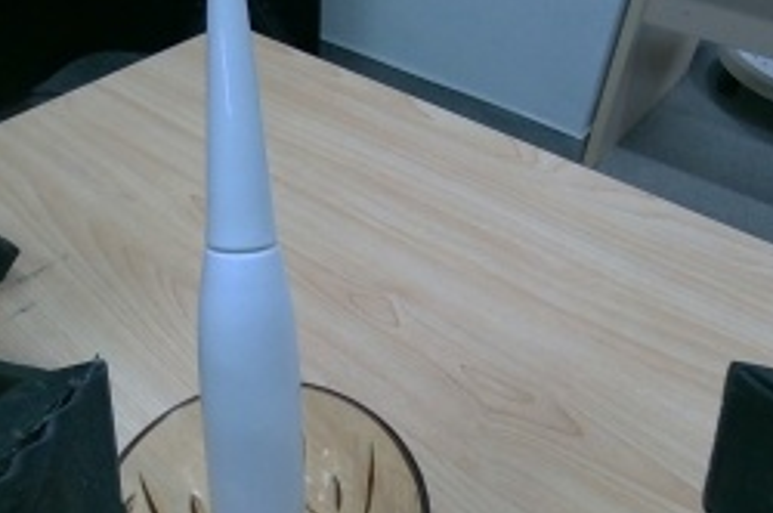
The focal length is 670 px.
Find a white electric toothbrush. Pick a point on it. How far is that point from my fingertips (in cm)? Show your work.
Where the fingertips would meet: pixel (407, 397), depth ≈ 11.2 cm
White electric toothbrush: pixel (248, 326), depth ≈ 14.4 cm
Forward = object depth − fingertip depth = 14.4 − 11.2 = 3.2 cm
Right of the fingertips ≈ -3.1 cm
Down from the fingertips ≈ -1.3 cm
Straight-line distance = √(forward² + right² + down²) = √(3.2² + (-3.1)² + (-1.3)²) = 4.6 cm
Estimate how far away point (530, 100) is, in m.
1.38
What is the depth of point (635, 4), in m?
1.16
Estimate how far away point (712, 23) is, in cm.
111.8
